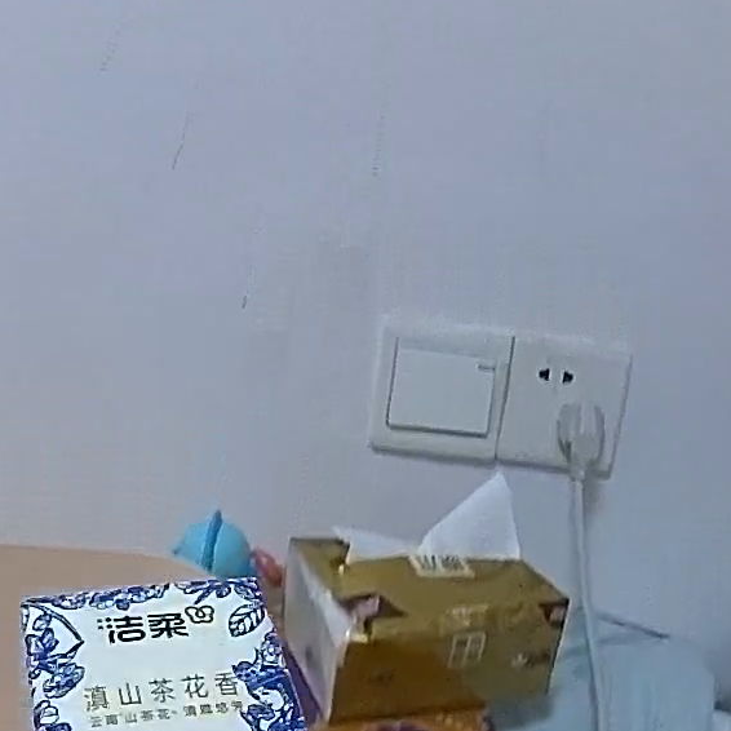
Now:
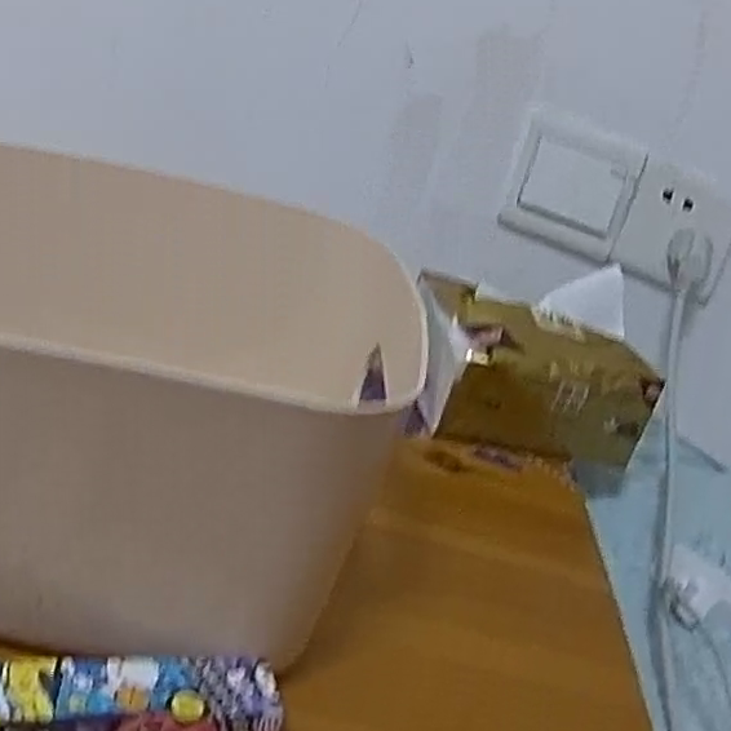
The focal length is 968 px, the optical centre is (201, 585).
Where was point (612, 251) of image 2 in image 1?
[497, 449]
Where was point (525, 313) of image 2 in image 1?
[403, 565]
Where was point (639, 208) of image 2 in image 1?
[517, 396]
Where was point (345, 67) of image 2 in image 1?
[177, 323]
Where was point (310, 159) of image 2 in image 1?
[163, 428]
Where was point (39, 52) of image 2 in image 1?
out of view
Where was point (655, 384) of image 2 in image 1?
[559, 602]
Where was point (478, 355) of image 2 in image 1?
[357, 634]
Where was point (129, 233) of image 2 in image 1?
out of view
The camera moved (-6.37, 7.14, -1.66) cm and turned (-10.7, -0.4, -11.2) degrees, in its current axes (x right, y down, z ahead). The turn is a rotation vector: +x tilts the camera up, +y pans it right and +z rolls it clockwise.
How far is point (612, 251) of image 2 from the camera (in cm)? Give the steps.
Same point in image 1: (497, 449)
Lens distortion: too large to triangulate
Estimated depth ≈ 60.6 cm
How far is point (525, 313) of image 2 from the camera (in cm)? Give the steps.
Same point in image 1: (403, 565)
Lens distortion: too large to triangulate
Estimated depth ≈ 50.6 cm
